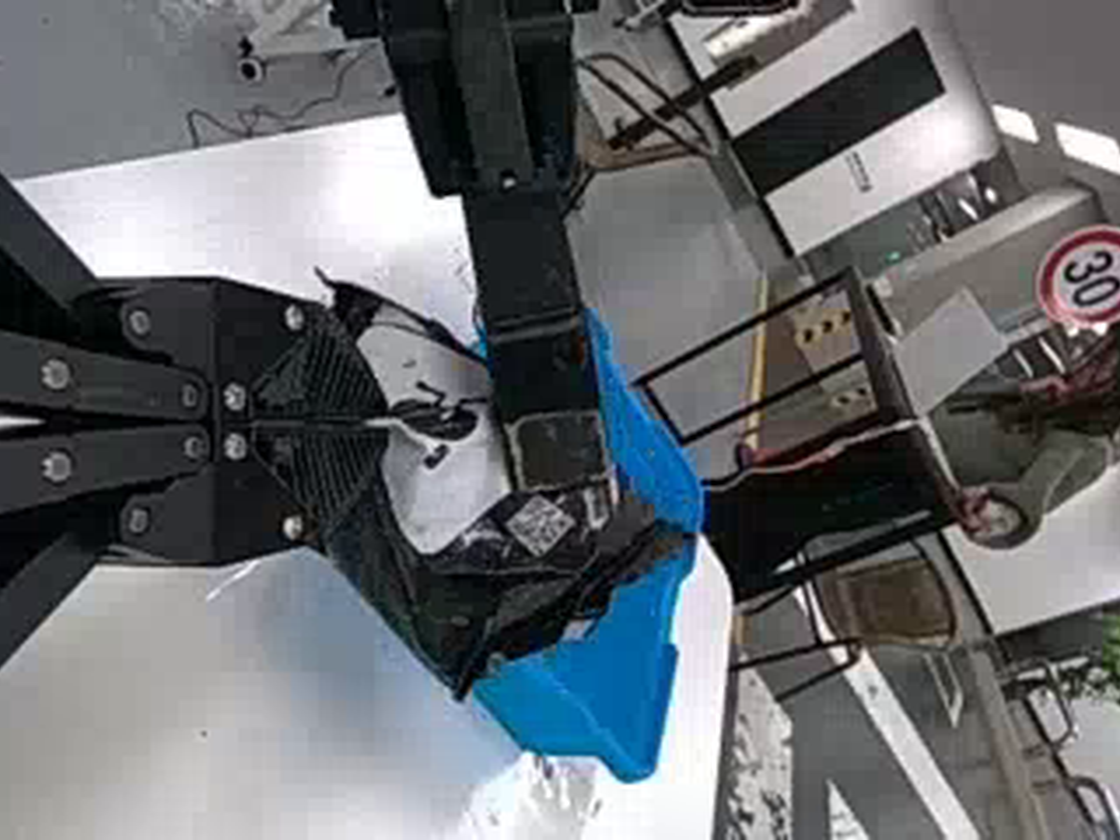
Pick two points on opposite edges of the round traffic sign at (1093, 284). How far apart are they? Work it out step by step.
True size ≈ 41.0 cm
Edges: (1093, 229), (1093, 323)
Apparent size = 323 − 229 = 94 px
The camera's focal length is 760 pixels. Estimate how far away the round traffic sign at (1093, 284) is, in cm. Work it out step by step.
Depth = focal length × true size ÷ apparent size = 760 × 41.0 ÷ 94 = 331.5 cm
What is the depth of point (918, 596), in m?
2.546
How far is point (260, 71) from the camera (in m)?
1.743
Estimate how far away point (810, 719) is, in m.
3.075
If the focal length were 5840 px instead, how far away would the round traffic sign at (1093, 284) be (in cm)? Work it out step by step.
Depth = focal length × true size ÷ apparent size = 5840 × 41.0 ÷ 94 = 2547.2 cm
